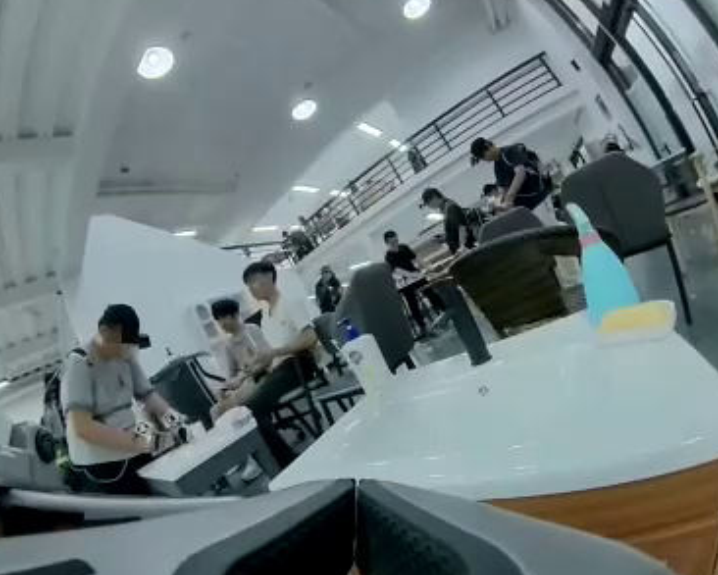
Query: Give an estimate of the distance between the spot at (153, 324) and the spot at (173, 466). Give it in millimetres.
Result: 2818 millimetres
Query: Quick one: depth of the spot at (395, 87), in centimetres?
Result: 600.5 centimetres
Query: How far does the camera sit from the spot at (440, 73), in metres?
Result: 5.372 metres
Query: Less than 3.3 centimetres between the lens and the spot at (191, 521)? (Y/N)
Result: N
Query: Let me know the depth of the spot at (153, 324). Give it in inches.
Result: 123.8 inches
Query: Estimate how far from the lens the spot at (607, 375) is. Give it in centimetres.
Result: 27.4 centimetres
